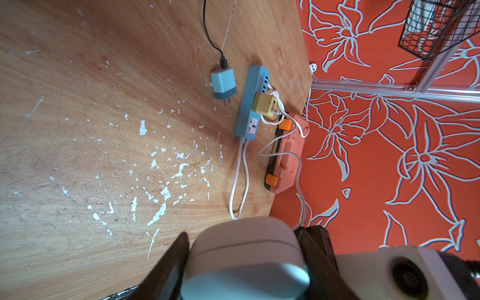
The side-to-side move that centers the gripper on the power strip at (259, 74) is 0.037 m to the right.
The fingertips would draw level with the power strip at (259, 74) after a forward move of 0.337 m.
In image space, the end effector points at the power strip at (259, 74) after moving up.
